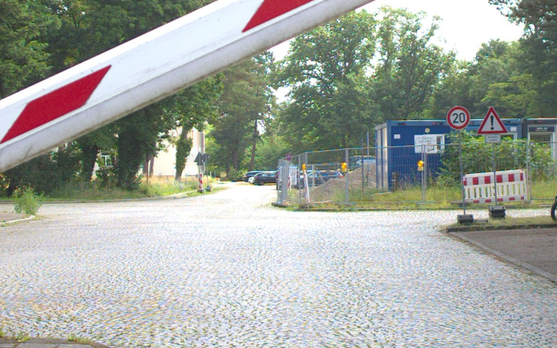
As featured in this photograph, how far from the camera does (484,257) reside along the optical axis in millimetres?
28756

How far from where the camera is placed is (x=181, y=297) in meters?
18.7

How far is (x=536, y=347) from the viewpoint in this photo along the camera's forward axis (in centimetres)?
1471

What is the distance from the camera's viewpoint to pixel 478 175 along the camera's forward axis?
50.5m

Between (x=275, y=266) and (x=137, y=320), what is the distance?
9015mm

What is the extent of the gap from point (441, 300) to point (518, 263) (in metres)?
8.42

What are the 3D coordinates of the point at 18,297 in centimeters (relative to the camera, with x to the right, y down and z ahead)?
(-299, 141, 1836)

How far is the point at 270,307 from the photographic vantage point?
17589 mm

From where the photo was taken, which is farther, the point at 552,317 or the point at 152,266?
the point at 152,266

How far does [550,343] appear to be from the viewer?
14.9 m

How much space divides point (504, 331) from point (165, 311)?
11.8ft

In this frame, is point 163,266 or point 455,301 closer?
point 455,301

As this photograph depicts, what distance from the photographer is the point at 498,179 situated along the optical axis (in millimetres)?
50309

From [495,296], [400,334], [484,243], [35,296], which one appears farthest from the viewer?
[484,243]

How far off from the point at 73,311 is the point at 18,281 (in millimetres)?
4393

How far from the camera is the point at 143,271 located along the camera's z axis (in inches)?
897

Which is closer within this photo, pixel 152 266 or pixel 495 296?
pixel 495 296

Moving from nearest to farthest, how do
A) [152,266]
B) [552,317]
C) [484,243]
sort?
[552,317]
[152,266]
[484,243]

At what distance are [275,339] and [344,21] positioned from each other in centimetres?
1145

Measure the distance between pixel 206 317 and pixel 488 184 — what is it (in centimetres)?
3475

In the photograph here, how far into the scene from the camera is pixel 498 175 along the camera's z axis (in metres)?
50.3

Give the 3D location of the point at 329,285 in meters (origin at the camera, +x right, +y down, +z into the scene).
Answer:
(0.68, 1.46, 20.89)

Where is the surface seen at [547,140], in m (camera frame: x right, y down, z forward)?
(9.53, -1.19, 56.52)
